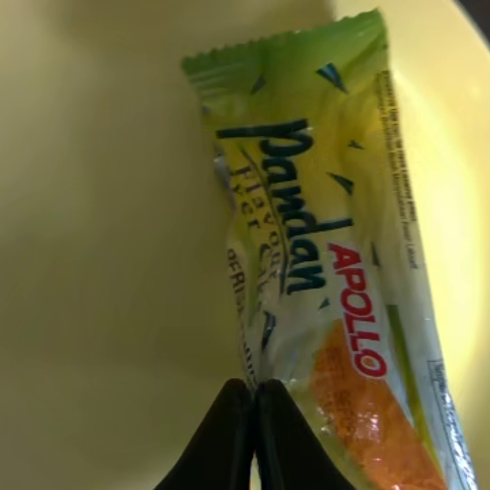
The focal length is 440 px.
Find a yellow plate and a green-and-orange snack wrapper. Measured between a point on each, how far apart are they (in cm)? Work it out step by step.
Yellow plate: pixel (15, 204), depth ≈ 9.3 cm
Green-and-orange snack wrapper: pixel (335, 286), depth ≈ 8.9 cm
Gap in the image plane ≈ 6.9 cm
Depth gap = 9.3 - 8.9 = 0.4 cm
Distance = √(gap in the image plane² + depth gap²) = √(6.9² + 0.4²) = 6.9 cm
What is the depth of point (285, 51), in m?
0.093
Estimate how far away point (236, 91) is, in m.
0.093
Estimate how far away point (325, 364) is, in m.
0.088
